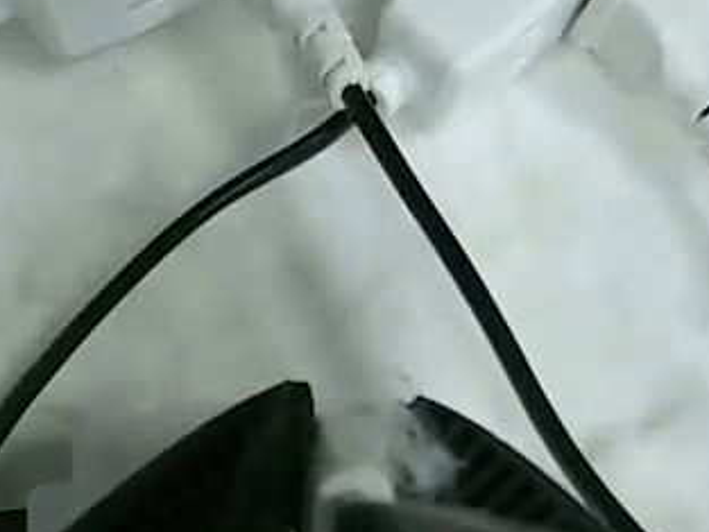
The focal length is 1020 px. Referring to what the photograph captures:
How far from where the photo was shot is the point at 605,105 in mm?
188

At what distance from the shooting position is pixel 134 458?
0.537ft

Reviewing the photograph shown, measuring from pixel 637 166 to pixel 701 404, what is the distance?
4.4 centimetres

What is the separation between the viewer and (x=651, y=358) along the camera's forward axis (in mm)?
172

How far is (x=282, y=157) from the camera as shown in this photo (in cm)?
16.9

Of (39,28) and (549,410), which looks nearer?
(549,410)

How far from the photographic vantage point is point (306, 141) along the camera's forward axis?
0.168 metres

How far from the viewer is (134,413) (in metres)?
0.166

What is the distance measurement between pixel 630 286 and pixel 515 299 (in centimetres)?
2.1

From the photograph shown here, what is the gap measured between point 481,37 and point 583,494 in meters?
0.071

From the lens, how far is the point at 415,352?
0.560 ft

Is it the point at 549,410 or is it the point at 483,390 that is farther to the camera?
the point at 483,390

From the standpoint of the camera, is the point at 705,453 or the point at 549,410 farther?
the point at 705,453

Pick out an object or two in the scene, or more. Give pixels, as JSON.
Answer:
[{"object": "small white plug", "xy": [354, 476]}]

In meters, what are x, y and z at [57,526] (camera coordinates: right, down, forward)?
(-0.042, 0.037, 0.147)

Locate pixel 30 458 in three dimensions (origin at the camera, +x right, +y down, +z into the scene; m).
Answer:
(-0.051, 0.030, 0.163)

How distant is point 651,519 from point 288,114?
3.67 inches

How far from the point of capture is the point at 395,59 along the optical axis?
0.166 m
